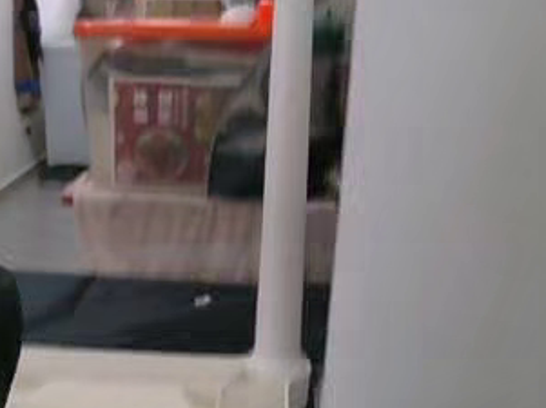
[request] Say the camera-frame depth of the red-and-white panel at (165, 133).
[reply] 1.22 m
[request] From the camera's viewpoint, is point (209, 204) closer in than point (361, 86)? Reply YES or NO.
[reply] NO
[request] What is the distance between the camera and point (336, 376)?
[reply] 0.06 m
